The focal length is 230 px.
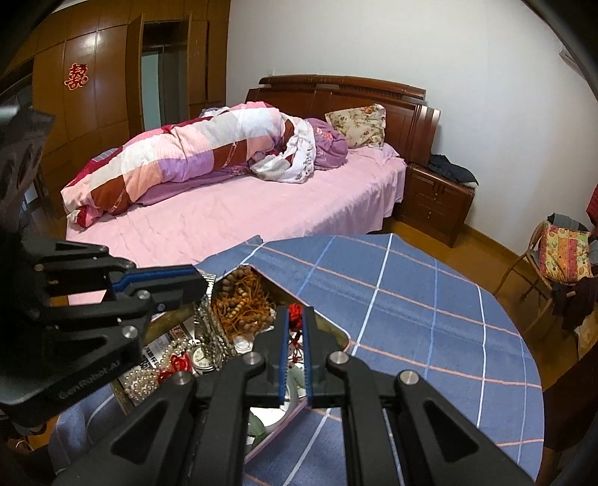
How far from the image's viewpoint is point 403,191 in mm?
1443

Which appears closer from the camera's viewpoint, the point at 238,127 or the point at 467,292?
the point at 467,292

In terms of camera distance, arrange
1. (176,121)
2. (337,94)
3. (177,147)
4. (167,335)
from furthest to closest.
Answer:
(176,121), (337,94), (177,147), (167,335)

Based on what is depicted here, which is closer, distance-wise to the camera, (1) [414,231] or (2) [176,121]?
(1) [414,231]

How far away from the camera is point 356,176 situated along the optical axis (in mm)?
1095

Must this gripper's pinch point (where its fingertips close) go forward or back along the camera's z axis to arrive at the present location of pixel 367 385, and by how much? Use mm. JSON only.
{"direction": "back", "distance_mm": 65}

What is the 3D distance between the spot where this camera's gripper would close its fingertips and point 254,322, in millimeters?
112

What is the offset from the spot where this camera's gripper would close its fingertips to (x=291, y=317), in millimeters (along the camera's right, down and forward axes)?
(-1, -4, -13)

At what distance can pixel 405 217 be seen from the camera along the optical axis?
1.568m

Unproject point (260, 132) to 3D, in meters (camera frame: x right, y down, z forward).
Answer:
(-0.137, -0.534, 0.890)

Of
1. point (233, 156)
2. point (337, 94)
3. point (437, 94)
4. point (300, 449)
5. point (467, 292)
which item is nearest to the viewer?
point (300, 449)

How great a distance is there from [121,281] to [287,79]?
2.493m

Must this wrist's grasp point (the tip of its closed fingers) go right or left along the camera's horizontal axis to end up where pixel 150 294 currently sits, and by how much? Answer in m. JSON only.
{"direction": "left", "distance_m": 0.074}

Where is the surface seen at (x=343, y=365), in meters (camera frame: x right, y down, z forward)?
(0.019, 0.040, 0.075)

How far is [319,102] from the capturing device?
1.702 meters

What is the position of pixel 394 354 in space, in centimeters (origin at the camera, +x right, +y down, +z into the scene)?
(11.7, 11.3, 22.3)

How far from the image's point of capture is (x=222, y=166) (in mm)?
892

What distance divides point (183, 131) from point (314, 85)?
157.4 cm

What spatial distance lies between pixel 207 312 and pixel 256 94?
2.692m

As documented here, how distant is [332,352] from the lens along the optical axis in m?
0.082

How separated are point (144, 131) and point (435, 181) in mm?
2723

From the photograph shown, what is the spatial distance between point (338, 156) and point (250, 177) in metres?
0.502

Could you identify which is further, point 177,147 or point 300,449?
point 177,147

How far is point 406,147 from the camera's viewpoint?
1.433 meters

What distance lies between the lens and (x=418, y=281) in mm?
304

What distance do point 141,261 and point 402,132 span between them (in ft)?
5.849

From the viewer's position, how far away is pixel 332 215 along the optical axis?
81.1 centimetres
